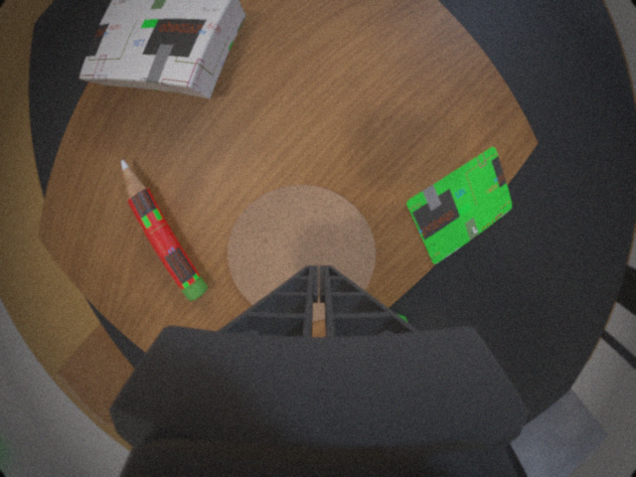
[INFO] the spot at pixel (548, 225) observed depth (centimetres): 16.3
[INFO] more remote of the box at (163, 45) and the card at (461, 205): card
[INFO] measured depth of the spot at pixel (330, 170) (centimetres): 14.0
[INFO] distance between the box at (163, 45) and the spot at pixel (281, 65) (centimetres): 7.0
[INFO] the marker at (162, 237) z-depth (centimetres): 13.2
[INFO] 3D distance between the spot at pixel (347, 223) and the marker at (162, 237) (centimetres): 11.7
[INFO] distance the card at (461, 205) to the coaster at (298, 240) (centimetres): 11.5
